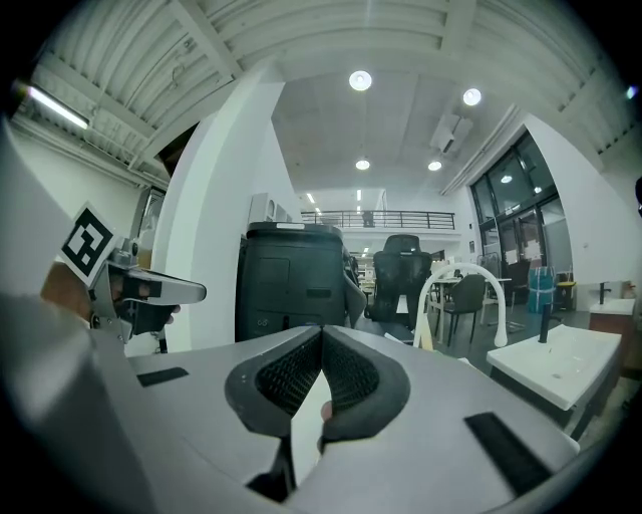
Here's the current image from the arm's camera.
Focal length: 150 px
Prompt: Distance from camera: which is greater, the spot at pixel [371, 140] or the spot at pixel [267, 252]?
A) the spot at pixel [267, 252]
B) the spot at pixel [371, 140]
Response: B

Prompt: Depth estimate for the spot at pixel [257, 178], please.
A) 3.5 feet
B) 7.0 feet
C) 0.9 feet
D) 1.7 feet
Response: B

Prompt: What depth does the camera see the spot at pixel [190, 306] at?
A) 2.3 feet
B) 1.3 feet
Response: B

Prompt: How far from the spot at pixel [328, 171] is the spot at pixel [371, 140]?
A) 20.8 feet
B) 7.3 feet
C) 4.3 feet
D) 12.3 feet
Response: B

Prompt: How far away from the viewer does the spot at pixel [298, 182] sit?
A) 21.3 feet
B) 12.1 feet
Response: A

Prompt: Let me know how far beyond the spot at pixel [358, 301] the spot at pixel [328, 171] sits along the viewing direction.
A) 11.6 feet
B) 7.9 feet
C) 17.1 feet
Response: C

